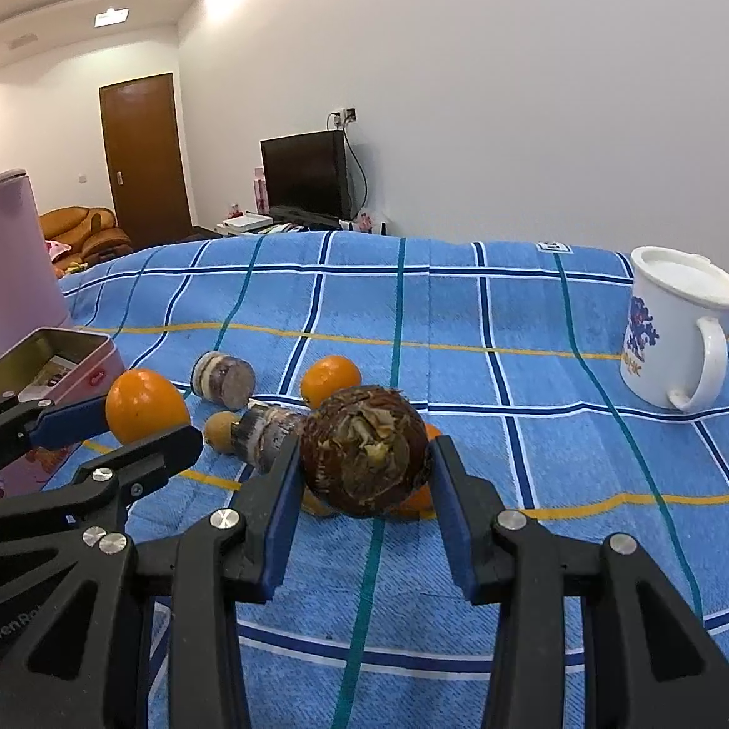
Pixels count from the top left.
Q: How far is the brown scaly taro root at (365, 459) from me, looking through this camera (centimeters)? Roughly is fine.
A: 10 centimeters.
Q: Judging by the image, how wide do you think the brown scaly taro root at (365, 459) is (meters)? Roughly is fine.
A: 0.04 meters.
